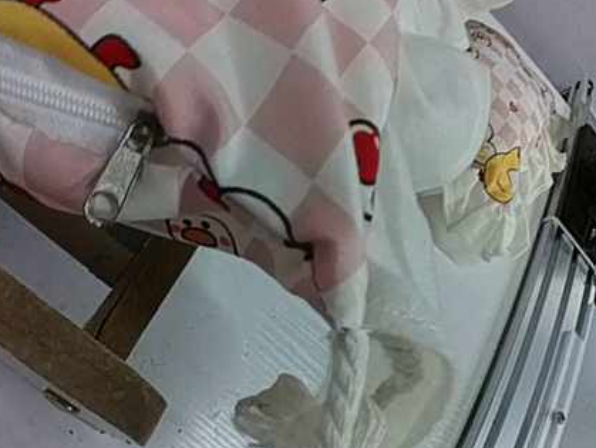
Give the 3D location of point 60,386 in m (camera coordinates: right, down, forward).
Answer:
(-0.047, 0.031, 0.084)

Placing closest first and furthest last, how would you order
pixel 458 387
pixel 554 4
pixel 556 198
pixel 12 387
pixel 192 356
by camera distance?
pixel 12 387, pixel 192 356, pixel 458 387, pixel 556 198, pixel 554 4

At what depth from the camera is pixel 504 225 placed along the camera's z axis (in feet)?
1.09

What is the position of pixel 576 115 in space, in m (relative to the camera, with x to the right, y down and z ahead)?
(0.356, -0.142, 0.544)

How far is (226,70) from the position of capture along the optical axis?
98 millimetres

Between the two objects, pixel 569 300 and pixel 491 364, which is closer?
pixel 491 364

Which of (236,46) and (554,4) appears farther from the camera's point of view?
(554,4)

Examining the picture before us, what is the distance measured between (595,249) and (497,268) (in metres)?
0.15

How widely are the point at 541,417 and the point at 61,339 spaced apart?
35.6 centimetres

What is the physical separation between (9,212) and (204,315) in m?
0.12

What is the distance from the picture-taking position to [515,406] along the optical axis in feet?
1.04

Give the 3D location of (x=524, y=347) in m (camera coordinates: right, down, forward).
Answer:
(0.176, 0.097, 0.344)

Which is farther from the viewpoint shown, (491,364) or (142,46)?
(491,364)

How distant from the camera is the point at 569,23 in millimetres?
535

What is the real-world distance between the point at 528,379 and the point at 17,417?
34.1 cm

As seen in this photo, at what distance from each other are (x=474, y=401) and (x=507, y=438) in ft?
0.13

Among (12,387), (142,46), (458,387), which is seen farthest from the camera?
(458,387)

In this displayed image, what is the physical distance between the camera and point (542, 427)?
0.32 m

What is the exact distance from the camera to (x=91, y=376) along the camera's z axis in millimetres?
87

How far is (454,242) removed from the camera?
343 mm

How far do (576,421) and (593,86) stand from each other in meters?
0.46

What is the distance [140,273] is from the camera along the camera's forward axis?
125mm

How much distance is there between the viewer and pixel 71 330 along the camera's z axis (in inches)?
3.38
